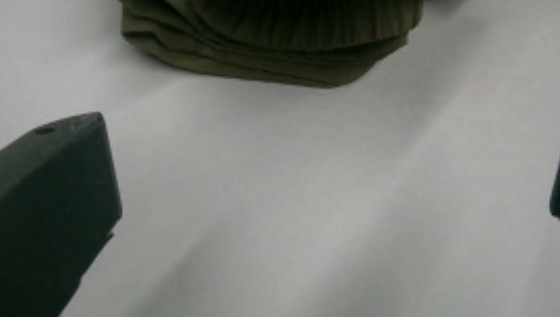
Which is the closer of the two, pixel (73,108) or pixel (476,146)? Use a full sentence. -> Between pixel (476,146) and pixel (73,108), the nearer to the camera turns out to be pixel (73,108).
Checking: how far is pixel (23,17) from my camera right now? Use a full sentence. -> The camera sees pixel (23,17) at a depth of 0.151 meters.
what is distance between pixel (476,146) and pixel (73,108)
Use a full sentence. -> As the crow flies, pixel (476,146) to pixel (73,108) is 0.134 meters.
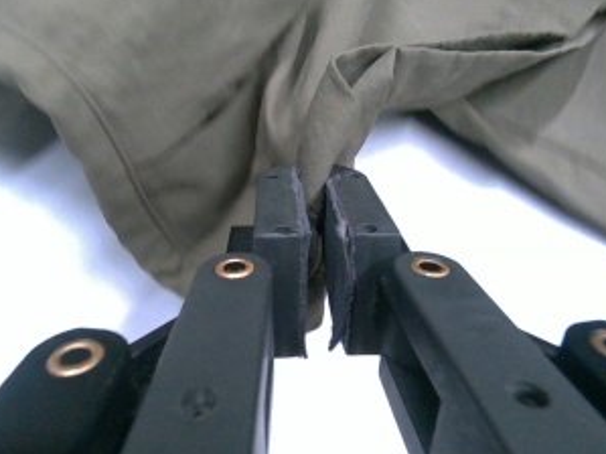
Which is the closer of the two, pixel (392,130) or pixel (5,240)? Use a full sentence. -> Between pixel (5,240) and pixel (392,130), the nearer to the camera turns out to be pixel (5,240).
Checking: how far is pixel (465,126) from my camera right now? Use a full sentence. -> The camera sees pixel (465,126) at a depth of 0.188 meters.
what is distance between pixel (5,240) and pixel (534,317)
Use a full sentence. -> As the crow flies, pixel (5,240) to pixel (534,317) is 0.188 meters.
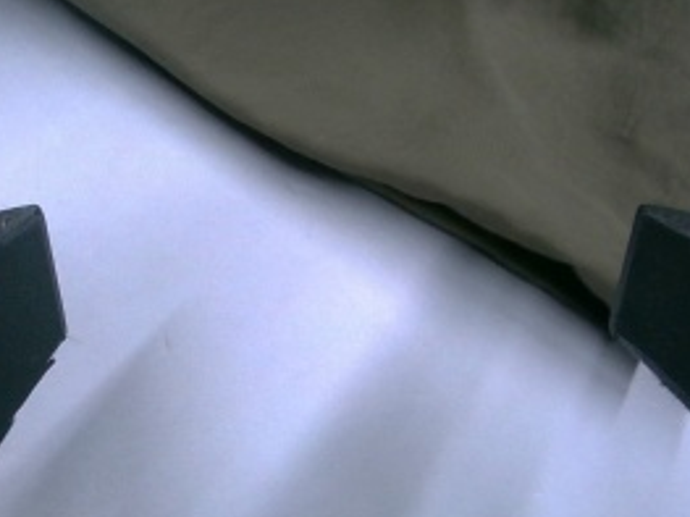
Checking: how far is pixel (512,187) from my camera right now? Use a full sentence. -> The camera sees pixel (512,187) at a depth of 0.161 meters.
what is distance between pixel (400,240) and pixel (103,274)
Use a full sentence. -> As the crow flies, pixel (400,240) to pixel (103,274) is 0.071 meters.
